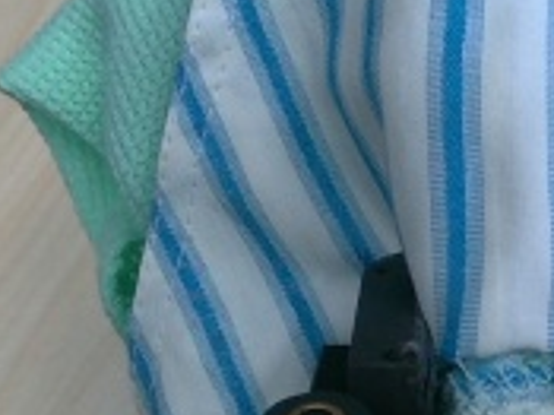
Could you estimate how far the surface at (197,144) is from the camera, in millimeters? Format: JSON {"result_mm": 110}
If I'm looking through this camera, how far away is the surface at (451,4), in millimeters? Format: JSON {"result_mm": 81}
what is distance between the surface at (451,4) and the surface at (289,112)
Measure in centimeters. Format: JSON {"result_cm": 3.2}
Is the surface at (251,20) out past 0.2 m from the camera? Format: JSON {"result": false}
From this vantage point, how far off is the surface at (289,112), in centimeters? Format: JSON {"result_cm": 10.5}
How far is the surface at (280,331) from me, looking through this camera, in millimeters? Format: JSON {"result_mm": 109}
